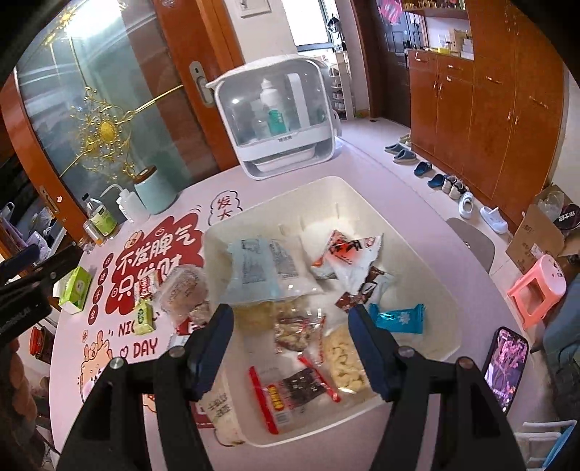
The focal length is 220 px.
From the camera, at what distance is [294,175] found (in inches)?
21.59

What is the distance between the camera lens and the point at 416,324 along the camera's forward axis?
225mm

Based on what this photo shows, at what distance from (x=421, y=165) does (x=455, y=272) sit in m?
1.783

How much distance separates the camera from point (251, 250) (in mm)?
325

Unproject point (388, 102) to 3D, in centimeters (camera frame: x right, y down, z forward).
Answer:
(136.6, -205.1, 236.9)

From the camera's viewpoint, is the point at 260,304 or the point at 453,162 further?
the point at 453,162

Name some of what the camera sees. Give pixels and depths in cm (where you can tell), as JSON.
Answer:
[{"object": "phone", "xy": [505, 366]}, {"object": "green tissue box", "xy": [74, 288]}, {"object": "bright blue bar", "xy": [396, 317], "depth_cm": 23.7}, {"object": "white bin", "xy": [341, 202], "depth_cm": 37.2}, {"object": "squeeze bottle", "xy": [127, 203], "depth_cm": 54.8}, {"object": "mint canister", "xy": [154, 192], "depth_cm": 56.2}]

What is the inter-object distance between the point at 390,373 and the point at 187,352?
0.077 m

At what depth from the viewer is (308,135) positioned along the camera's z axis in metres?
0.479

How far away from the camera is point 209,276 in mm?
279

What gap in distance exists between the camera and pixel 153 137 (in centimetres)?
55.7

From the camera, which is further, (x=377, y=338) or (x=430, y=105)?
(x=430, y=105)

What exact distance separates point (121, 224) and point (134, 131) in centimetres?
35.9

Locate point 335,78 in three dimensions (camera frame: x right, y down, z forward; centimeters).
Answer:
(62.3, -238.1, 237.3)

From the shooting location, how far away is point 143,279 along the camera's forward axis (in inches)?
16.28

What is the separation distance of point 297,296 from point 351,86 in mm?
3274

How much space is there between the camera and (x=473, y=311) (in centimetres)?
23.0
